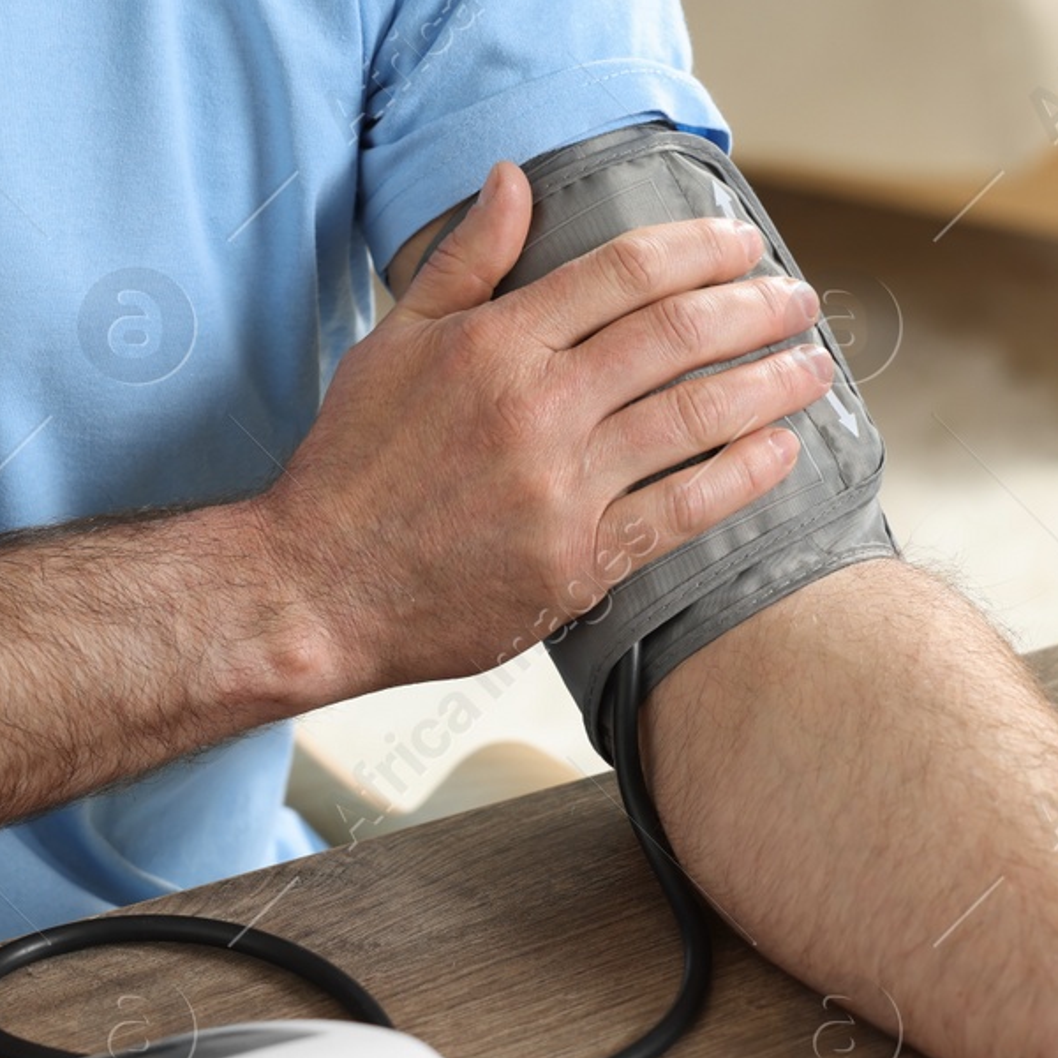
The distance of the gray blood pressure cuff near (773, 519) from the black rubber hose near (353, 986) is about 196 millimeters.
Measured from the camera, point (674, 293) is 1035 millimeters away.
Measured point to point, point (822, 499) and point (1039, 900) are 159 millimeters apart.
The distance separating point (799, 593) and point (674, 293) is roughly 91 millimeters.
